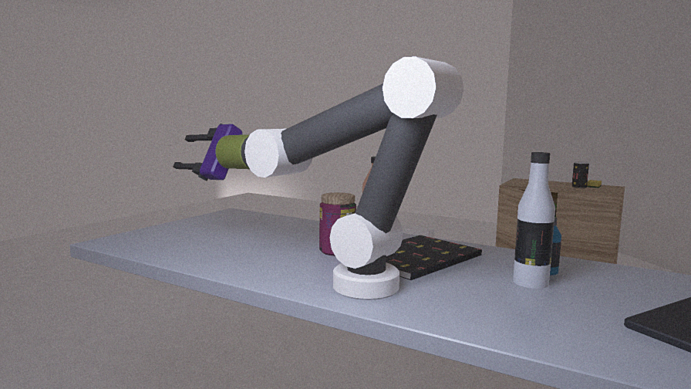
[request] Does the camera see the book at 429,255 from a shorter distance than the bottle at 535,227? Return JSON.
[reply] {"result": false}
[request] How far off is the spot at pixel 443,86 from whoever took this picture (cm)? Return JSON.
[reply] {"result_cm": 69.4}
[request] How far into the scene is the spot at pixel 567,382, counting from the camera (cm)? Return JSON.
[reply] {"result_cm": 59.4}
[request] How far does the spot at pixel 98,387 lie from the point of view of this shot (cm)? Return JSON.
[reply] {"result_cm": 213.0}
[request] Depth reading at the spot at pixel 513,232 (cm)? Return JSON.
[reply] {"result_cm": 231.5}
